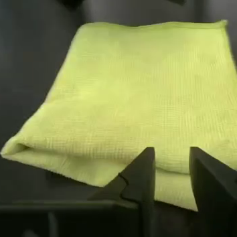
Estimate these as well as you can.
Checking: how far is the lime green towel at (145, 98) from my camera right now?
Answer: 19.5 cm
What is the depth value of the surface at (66, 38)?
Answer: 27.6 cm
How much extra distance from the camera does the surface at (181, 24) have compared with the surface at (207, 81)?
Answer: 3.9 cm
Measured from the camera, is the surface at (143, 120) farther than the surface at (17, 117)?
Answer: no
I'd like the distance from the camera to the surface at (176, 90).
Answer: 19.3 cm
From the camera, how far is the surface at (226, 89)?
Answer: 18.3 cm
Measure how far the lime green towel at (145, 98) and the surface at (226, 89) are from each other.
Answer: 7.4 cm
Can you measure the surface at (17, 117) to the surface at (143, 120)?
Answer: 11.8 cm
